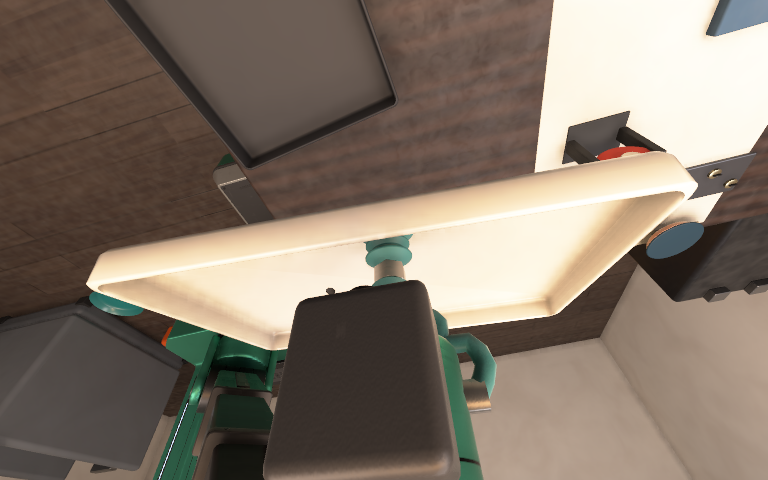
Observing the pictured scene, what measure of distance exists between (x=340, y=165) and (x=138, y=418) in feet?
8.77

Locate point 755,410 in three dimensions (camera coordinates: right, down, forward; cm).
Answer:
(201.5, 92.5, 160.5)

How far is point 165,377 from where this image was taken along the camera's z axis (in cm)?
240.6

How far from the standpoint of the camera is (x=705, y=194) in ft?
2.48

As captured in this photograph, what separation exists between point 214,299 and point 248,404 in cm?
33.2

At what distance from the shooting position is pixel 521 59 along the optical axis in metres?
0.52

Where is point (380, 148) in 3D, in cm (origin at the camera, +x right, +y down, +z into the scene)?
(-0.7, -19.0, 61.4)

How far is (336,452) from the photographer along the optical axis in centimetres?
4.7

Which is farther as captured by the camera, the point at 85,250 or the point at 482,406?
the point at 85,250

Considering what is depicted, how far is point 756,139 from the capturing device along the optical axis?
2.190 ft

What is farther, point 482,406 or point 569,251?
point 569,251

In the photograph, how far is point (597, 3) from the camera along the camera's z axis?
0.47 meters

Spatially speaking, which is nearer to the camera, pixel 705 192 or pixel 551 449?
pixel 705 192

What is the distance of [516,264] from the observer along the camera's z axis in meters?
0.18

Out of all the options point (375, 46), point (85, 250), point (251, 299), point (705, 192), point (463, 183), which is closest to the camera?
point (251, 299)

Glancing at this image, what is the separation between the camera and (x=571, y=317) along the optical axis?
2.70 m

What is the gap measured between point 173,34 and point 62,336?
2328mm

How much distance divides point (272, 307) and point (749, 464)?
115.98 inches

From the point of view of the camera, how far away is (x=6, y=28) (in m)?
1.03

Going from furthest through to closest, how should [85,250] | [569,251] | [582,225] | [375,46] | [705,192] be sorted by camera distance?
[85,250], [705,192], [375,46], [569,251], [582,225]

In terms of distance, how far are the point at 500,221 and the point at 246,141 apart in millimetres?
577

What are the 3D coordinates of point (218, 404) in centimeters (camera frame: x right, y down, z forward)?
(-22.7, 22.6, 40.6)

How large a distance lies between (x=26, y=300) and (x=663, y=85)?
3.33 meters
